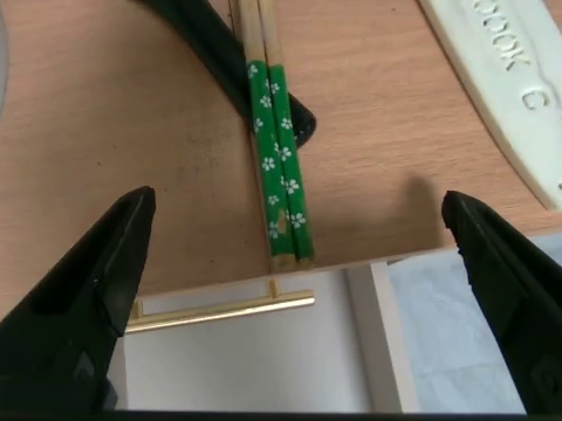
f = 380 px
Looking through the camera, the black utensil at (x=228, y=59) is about 14.6 centimeters away.
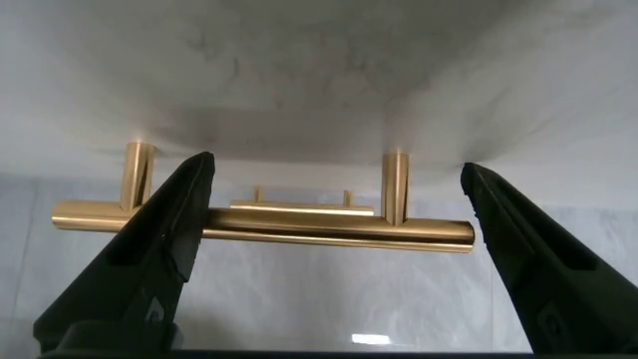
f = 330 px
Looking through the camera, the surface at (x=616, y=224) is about 45.0 centimeters away.
